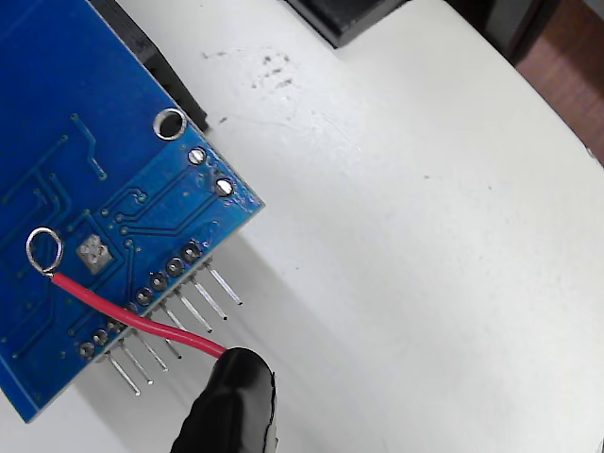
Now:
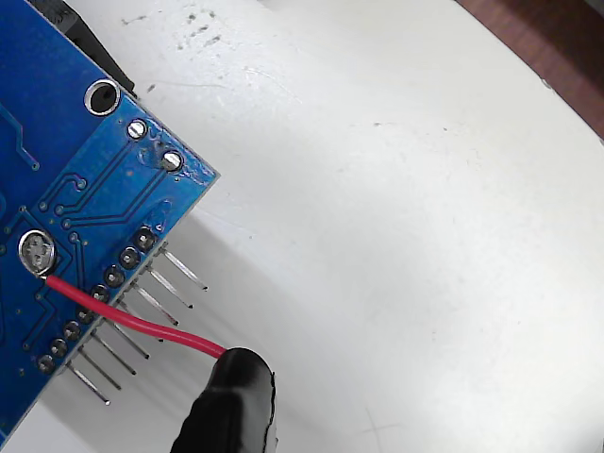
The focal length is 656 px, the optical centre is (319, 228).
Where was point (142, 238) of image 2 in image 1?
[189, 251]
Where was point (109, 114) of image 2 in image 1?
[174, 140]
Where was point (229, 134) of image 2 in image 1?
[290, 171]
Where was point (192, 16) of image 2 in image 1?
[267, 58]
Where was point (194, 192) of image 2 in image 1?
[240, 217]
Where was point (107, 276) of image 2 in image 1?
[152, 281]
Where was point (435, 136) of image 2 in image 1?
[479, 194]
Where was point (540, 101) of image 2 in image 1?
[582, 170]
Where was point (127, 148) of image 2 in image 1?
[186, 172]
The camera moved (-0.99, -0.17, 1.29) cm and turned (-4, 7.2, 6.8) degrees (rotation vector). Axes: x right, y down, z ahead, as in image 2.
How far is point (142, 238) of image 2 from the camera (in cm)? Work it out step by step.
Same point in image 1: (189, 251)
Lens distortion: too large to triangulate
Depth by eye ~ 10.2 cm
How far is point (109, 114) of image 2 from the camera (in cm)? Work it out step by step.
Same point in image 1: (174, 140)
Lens distortion: too large to triangulate
Depth by eye ~ 10.1 cm
